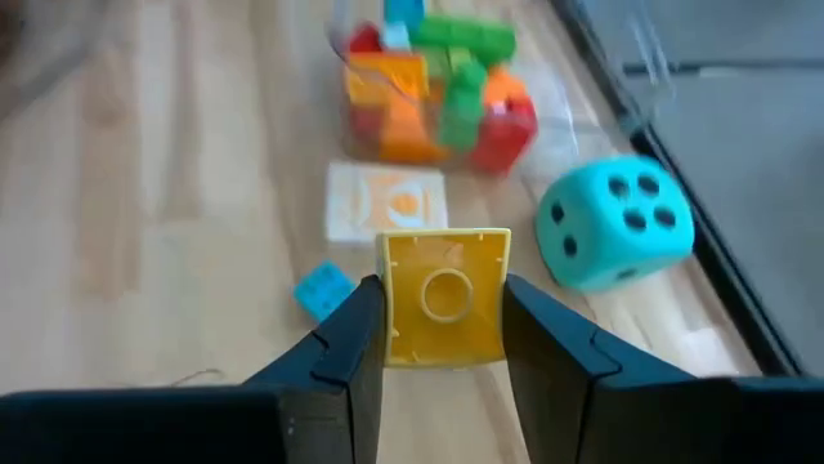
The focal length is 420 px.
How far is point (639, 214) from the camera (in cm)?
28.5
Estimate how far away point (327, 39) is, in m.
0.416
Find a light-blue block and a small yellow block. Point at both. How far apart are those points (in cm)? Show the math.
Light-blue block: pixel (613, 221), depth ≈ 27.7 cm
Small yellow block: pixel (442, 271), depth ≈ 9.5 cm
Offset across the image ≈ 12.9 cm
Depth offset = 27.7 − 9.5 = 18.2 cm
Straight-line distance = √(offset across the image² + depth offset²) = √(12.9² + 18.2²) = 22.3 cm
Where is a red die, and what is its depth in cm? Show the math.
Pixel: (510, 124)
Edge pixels: (487, 171), (522, 99)
Size in the image = √((522 − 487)² + (171 − 99)²) = 80 px
Actual size ≈ 6.5 cm
Depth = focal length × actual size ÷ size in the image = 420 × 6.5 ÷ 80 = 34.1 cm
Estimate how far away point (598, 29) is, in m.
0.467
